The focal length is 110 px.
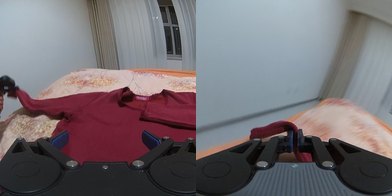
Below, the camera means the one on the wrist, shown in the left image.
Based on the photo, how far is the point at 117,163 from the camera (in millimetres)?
54

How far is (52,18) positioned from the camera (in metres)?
1.44

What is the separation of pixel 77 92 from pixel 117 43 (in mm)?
2342

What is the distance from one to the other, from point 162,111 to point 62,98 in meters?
0.37

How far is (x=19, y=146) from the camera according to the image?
0.07 meters

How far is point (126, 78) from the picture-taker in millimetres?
550

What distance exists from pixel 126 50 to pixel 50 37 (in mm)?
1653

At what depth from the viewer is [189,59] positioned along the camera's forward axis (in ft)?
5.58

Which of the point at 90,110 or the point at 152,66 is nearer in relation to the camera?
the point at 90,110

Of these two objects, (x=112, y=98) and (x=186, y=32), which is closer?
(x=112, y=98)

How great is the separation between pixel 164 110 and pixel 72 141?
0.826 feet

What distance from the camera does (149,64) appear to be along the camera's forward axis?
2.23 meters

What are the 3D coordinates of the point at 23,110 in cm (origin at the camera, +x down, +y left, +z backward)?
(5.5, 34.6, -43.5)

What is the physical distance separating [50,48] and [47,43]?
98 millimetres

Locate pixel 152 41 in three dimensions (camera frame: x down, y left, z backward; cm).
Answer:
(-122.9, -113.7, -200.5)

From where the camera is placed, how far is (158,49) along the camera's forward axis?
2.00 m

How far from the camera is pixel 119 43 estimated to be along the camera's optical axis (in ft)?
7.75

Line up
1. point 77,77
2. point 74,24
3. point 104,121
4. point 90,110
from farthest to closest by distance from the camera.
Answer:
point 74,24, point 77,77, point 90,110, point 104,121

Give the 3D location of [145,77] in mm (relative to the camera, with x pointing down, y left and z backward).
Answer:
(-102, -231, -509)

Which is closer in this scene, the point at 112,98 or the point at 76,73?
the point at 112,98

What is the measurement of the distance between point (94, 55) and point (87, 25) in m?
0.79

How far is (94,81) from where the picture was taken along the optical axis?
55.2cm

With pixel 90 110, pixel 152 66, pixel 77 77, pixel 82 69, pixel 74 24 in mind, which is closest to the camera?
pixel 90 110
